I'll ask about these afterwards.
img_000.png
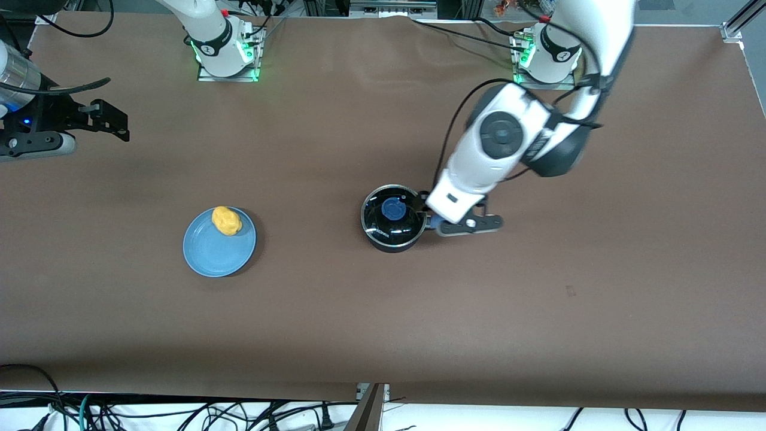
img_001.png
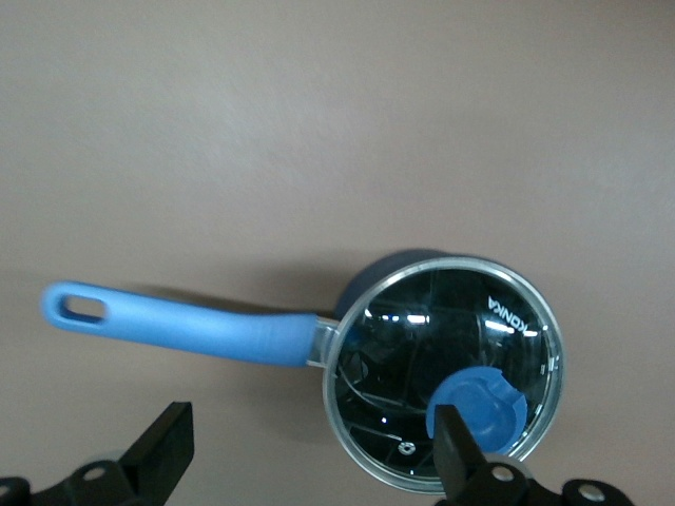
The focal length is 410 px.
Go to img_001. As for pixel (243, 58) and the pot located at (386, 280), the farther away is pixel (243, 58).
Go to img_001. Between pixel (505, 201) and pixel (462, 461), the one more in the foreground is pixel (462, 461).
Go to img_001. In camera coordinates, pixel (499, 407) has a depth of 24.9 centimetres.
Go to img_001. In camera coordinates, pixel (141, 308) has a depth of 26.5 centimetres.
